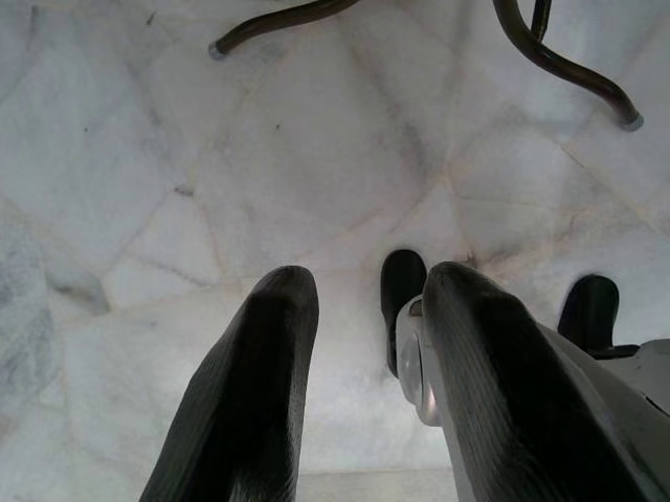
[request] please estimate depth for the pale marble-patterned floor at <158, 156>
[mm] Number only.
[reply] 693
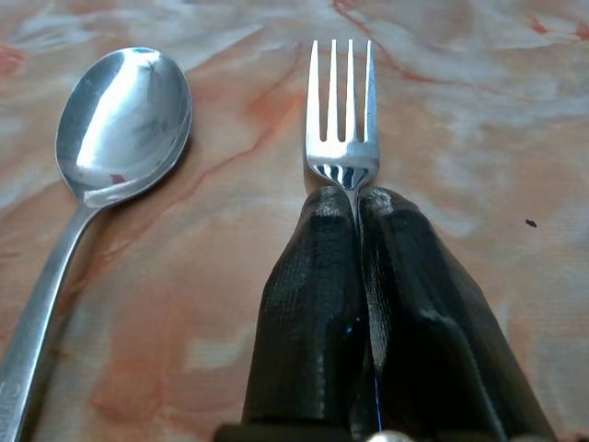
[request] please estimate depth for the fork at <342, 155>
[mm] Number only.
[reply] 129
